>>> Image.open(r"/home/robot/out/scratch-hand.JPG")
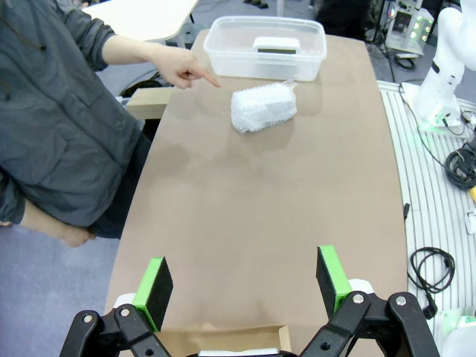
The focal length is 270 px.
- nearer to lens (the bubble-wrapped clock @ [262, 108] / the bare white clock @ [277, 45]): the bubble-wrapped clock
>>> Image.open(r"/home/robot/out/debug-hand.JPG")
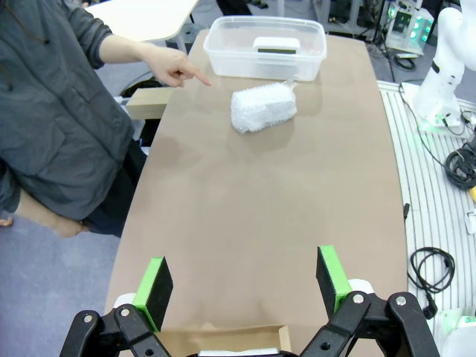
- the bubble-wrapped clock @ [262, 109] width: 0.096 m
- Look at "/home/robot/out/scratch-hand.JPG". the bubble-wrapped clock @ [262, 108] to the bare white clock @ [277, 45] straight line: 0.259 m
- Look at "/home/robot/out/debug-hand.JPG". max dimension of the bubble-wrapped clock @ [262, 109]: 0.152 m
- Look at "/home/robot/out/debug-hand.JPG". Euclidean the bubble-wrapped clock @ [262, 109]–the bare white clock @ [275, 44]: 0.263 m
